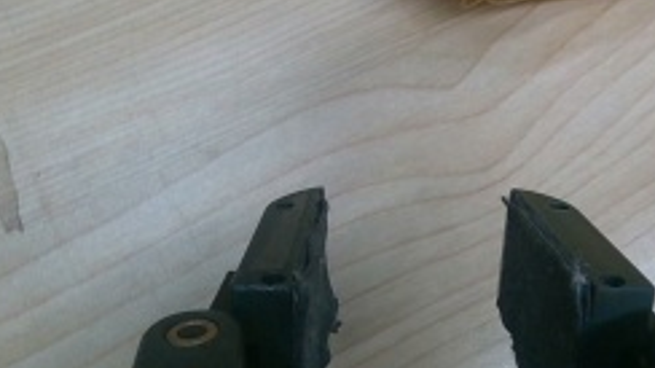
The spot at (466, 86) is 0.0 centimeters above the table.
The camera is 14.8 centimeters above the table.
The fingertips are 3.6 centimeters off the table.
